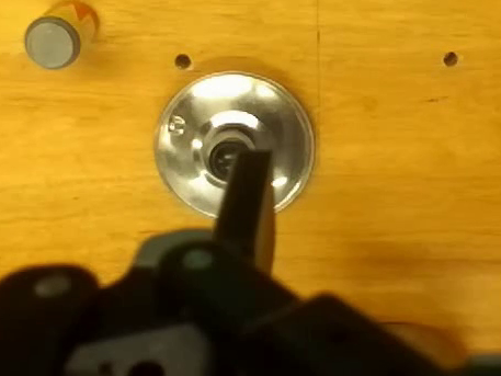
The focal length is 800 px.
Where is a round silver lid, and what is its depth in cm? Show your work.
Pixel: (234, 113)
Endpoints: (155, 149), (312, 136)
Span in the image = sqrt((312 - 155)^2 + (149 - 136)^2) = 158 px
True span: about 9.3 cm
Depth = focal length * true span / span in the image = 800 * 9.3 / 158 = 47.1 cm
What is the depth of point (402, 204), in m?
0.504
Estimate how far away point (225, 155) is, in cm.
46.7
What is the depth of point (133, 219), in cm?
49.8
